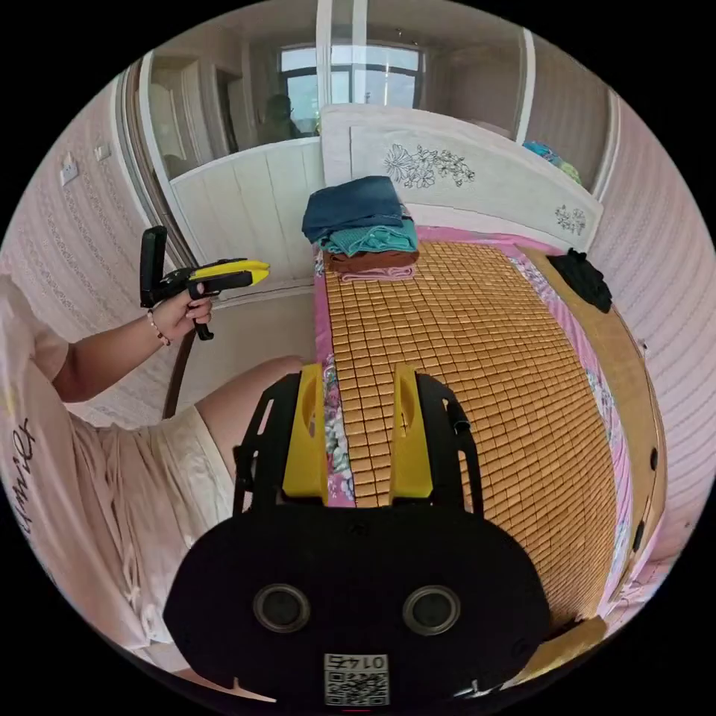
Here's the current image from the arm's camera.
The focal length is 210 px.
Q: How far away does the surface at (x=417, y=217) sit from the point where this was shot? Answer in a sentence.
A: As far as I can tell, the surface at (x=417, y=217) is 71.7 cm from the camera.
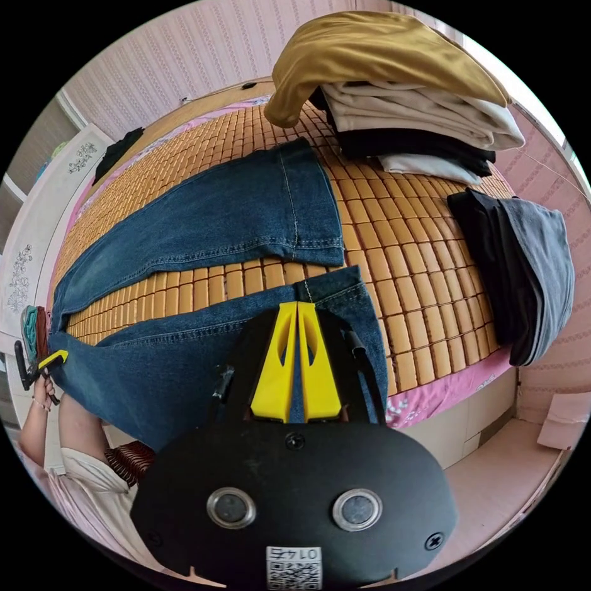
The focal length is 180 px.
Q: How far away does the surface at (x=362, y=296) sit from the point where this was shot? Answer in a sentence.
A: As far as I can tell, the surface at (x=362, y=296) is 15.9 cm from the camera.
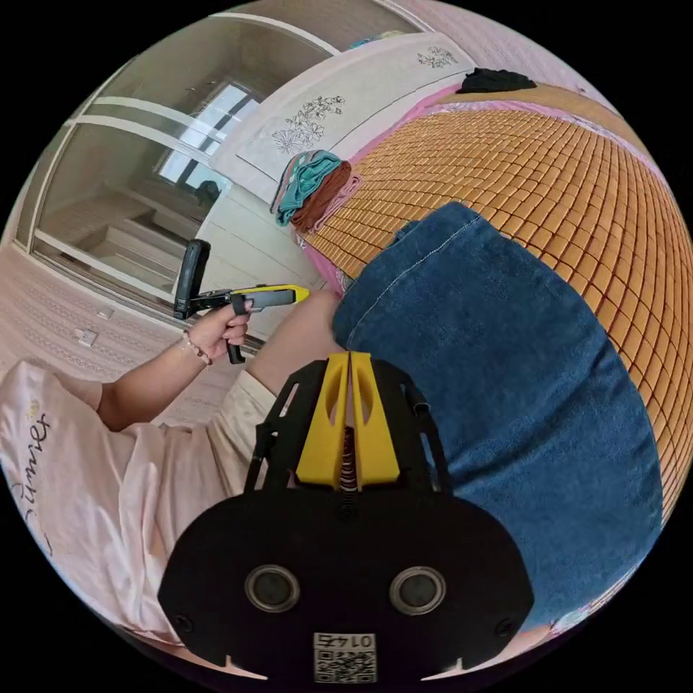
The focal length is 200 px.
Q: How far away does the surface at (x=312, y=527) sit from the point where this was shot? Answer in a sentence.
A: As far as I can tell, the surface at (x=312, y=527) is 4.0 cm from the camera.
